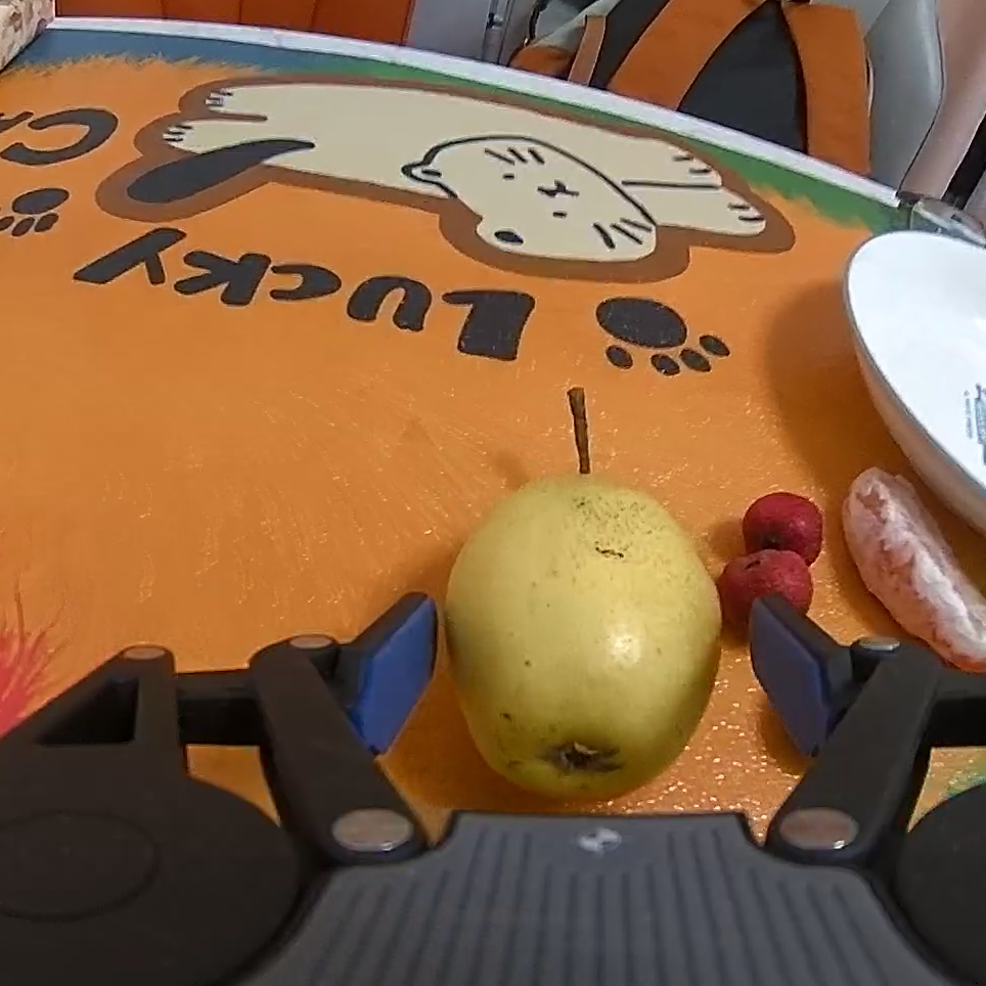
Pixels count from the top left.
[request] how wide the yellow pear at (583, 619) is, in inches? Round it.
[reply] 2 inches
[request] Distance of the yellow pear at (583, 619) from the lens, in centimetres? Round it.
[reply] 14 centimetres
